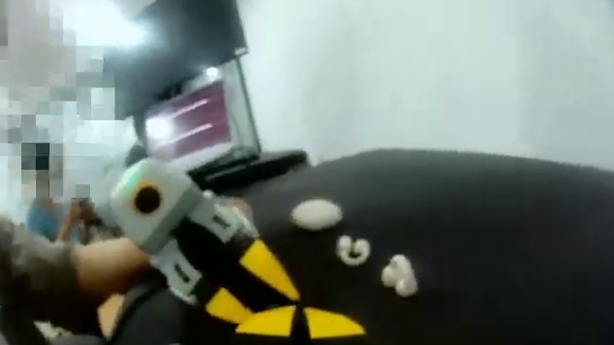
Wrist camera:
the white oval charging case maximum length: 6.3 centimeters.
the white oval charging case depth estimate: 26.6 centimeters.
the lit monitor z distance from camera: 69.7 centimeters.
